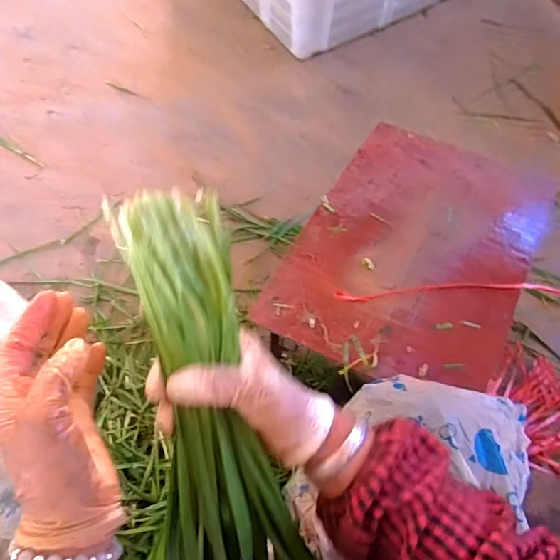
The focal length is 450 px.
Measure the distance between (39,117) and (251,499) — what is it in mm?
1366

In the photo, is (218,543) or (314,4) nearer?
(218,543)

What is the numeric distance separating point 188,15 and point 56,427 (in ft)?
5.57

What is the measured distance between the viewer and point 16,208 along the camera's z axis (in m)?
1.15

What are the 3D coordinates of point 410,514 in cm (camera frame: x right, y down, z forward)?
(9.0, 16.2, 29.6)

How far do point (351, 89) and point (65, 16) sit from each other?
1.01 m

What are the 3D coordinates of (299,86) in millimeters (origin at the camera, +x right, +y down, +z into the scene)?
(56, -579, 1463)

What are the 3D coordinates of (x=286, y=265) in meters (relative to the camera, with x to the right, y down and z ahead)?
(0.008, -0.019, 0.687)

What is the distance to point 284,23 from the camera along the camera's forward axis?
1.52m

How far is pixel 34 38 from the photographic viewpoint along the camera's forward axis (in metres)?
1.52

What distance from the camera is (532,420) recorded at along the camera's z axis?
917mm

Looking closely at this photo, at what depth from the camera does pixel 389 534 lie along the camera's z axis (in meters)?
0.30

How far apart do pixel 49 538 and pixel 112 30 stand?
1.68m

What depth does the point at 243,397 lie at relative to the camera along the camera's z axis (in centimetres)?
28.7

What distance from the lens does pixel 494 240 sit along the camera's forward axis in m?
0.72

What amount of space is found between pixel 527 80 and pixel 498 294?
3.595ft

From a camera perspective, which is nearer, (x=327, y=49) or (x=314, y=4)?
(x=314, y=4)

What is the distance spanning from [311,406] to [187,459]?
3.83 inches

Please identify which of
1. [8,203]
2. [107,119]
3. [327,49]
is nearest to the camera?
[8,203]

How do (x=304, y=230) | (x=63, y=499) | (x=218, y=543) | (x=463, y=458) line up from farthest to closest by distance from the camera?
(x=304, y=230) → (x=463, y=458) → (x=218, y=543) → (x=63, y=499)

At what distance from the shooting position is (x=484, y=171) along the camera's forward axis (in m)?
0.83

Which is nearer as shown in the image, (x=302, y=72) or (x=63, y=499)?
(x=63, y=499)

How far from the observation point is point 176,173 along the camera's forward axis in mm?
1220
